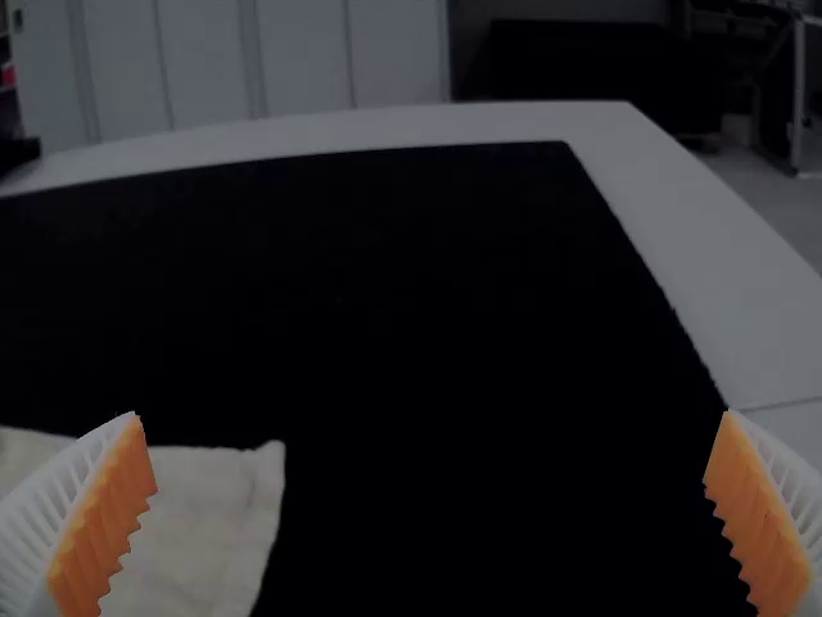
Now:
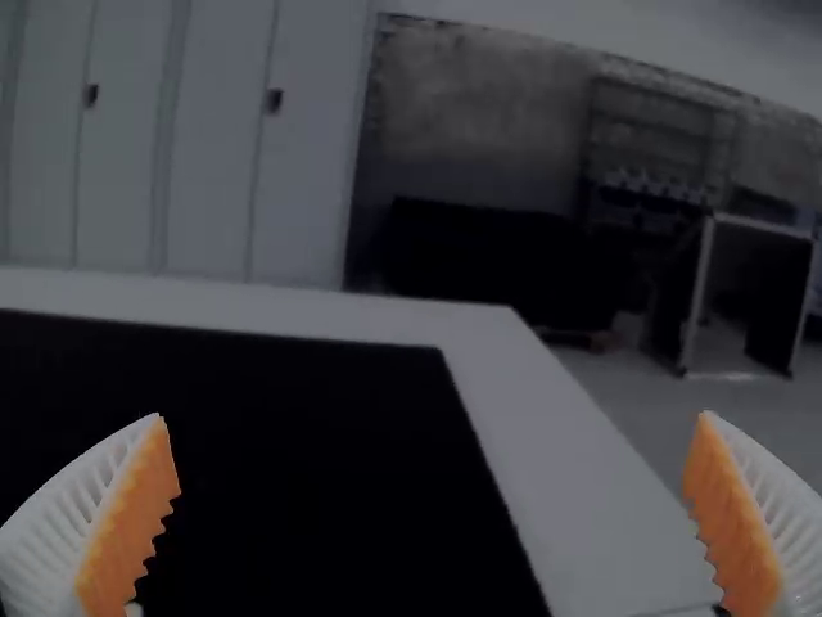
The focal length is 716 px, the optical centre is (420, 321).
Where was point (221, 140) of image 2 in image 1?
out of view
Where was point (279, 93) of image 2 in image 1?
out of view
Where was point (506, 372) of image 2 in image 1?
[636, 161]
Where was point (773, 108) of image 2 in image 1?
out of view
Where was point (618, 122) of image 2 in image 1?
out of view
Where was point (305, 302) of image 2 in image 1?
[420, 113]
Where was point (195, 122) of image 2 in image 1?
out of view
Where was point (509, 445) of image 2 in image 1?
[651, 231]
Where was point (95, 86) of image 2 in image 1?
out of view
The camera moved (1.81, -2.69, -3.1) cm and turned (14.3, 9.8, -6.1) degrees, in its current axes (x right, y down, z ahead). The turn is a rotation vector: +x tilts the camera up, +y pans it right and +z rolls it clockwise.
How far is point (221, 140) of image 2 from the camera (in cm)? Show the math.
In image 1: out of view, so can't triangulate
Depth by eye ≈ 320.5 cm
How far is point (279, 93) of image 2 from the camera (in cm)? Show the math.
In image 1: out of view, so can't triangulate
Depth by eye ≈ 317.5 cm
